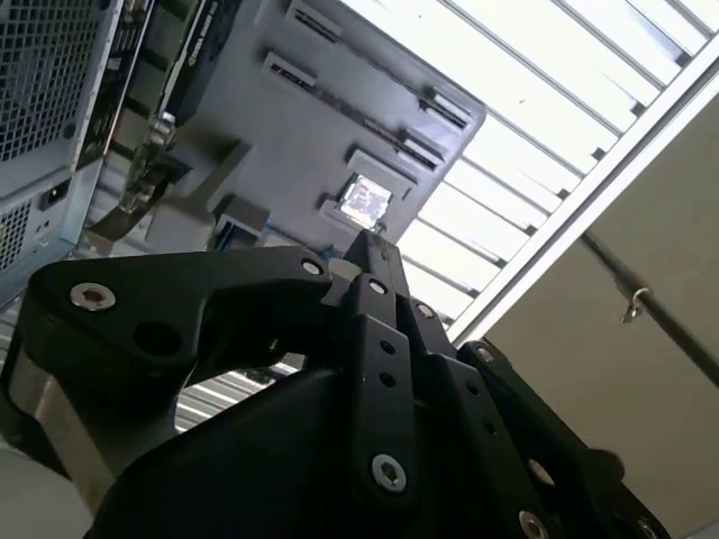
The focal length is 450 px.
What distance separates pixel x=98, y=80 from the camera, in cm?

27.4 centimetres.

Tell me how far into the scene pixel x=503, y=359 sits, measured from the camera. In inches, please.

4.6 inches.

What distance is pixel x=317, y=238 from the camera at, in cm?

38.5 centimetres.

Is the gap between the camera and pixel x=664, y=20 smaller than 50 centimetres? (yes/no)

Yes.

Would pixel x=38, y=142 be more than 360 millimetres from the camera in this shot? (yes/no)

No.

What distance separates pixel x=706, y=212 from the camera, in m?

1.149 metres.

